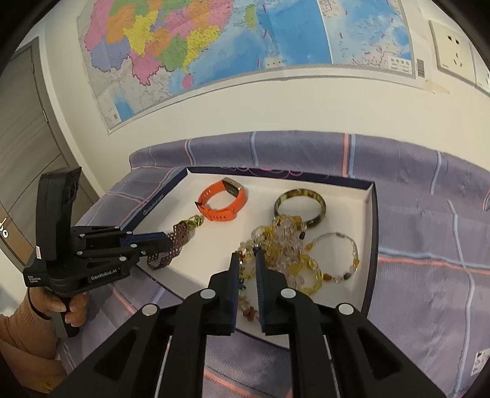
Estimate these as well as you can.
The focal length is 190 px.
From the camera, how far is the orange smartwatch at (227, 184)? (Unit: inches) ~10.2 inches
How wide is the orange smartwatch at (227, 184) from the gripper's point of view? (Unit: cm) ~6.1 centimeters
